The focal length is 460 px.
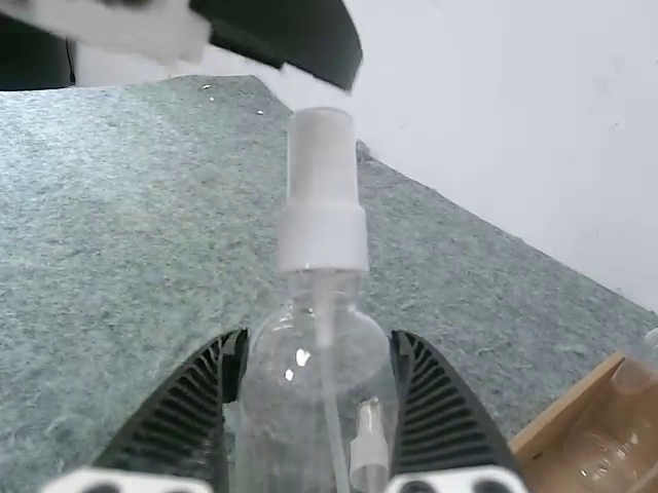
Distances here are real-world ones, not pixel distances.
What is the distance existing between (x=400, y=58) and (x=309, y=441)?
1.835 ft

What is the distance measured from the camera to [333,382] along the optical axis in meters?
0.123

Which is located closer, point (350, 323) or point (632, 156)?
point (350, 323)

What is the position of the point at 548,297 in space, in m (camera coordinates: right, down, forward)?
(0.208, 0.049, 0.459)

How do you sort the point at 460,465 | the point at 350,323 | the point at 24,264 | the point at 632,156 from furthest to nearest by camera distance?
the point at 632,156 > the point at 24,264 > the point at 350,323 > the point at 460,465

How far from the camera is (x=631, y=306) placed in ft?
1.562

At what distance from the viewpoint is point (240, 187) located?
17.94 inches

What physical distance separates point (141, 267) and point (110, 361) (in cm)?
8.6

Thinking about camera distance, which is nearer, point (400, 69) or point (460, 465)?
point (460, 465)

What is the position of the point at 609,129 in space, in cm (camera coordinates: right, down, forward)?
(26.9, -11.7, 46.2)

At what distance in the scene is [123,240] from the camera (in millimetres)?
360

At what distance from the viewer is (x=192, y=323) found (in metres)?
0.307

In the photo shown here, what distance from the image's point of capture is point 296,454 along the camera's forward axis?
0.399 ft

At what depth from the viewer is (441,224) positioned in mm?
526

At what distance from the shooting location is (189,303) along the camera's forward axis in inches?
12.63

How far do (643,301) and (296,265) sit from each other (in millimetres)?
488

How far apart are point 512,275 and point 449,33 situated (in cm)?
28.9
